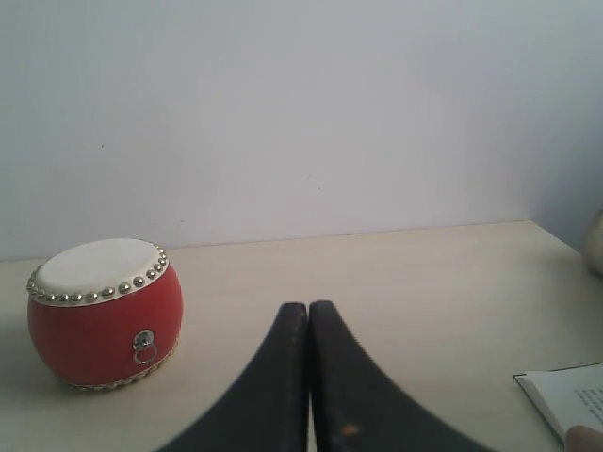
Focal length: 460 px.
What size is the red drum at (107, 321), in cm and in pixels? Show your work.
Real size ≈ 14.1 cm
Edges: (84, 245), (127, 382)
Size in pixels = √((127 - 84)² + (382 - 245)²) = 144 px
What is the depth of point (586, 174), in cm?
72.1
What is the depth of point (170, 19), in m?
0.579
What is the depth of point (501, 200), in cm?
72.5
